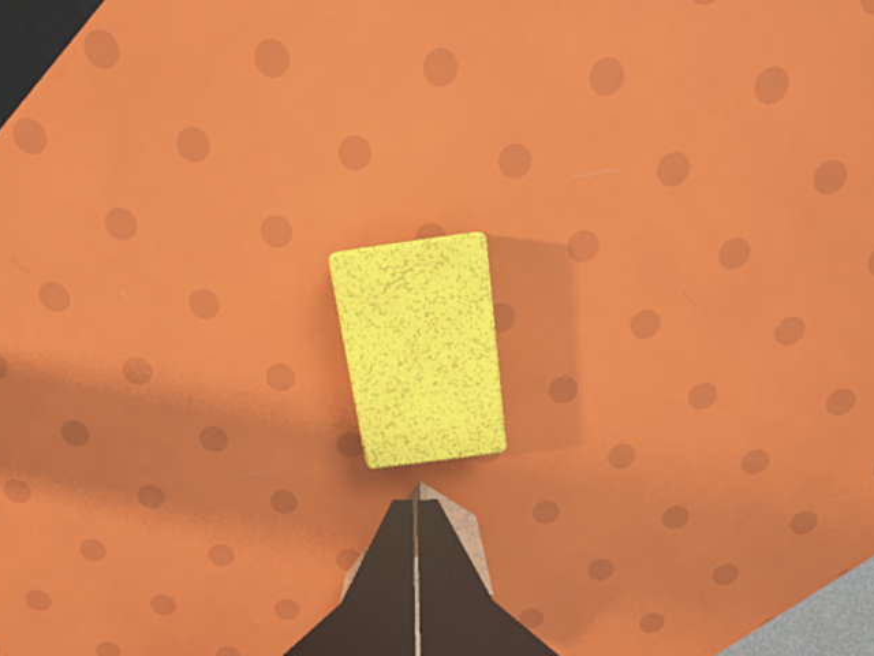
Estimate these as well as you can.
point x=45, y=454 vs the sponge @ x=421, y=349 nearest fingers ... the sponge @ x=421, y=349
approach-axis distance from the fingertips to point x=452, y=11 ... 14.3 centimeters
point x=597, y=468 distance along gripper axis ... 13.7 centimeters
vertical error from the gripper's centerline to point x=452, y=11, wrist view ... up by 16.3 centimeters
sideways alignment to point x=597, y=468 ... right by 11.1 centimeters
